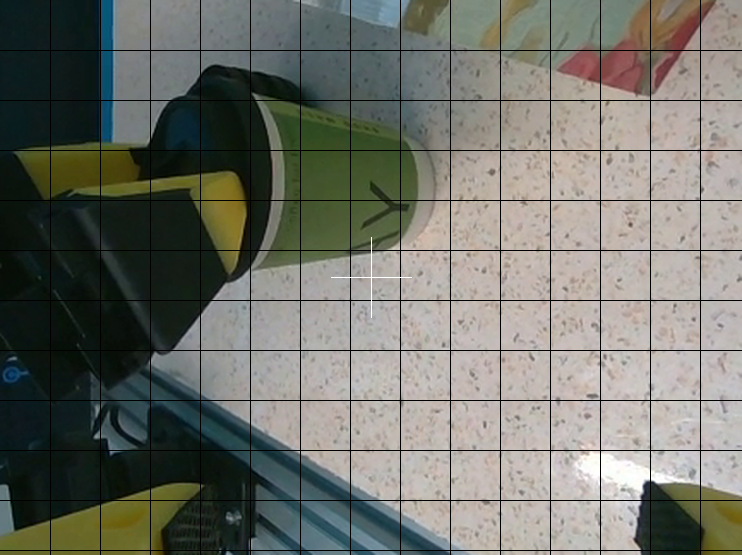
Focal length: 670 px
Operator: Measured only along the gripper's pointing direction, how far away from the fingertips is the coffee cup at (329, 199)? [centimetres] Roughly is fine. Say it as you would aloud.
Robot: Twenty-one centimetres
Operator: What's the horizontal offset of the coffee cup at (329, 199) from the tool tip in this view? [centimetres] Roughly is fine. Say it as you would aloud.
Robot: Four centimetres to the left
